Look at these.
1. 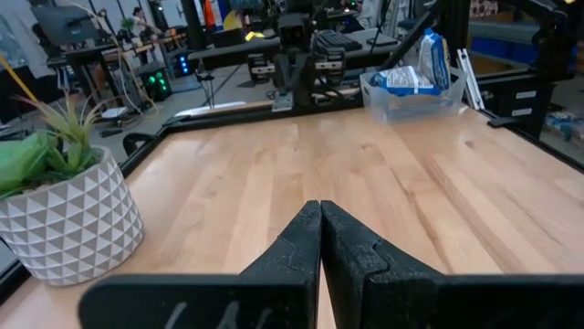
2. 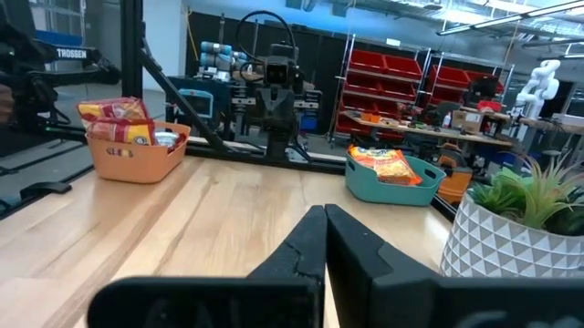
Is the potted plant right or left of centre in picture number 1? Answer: left
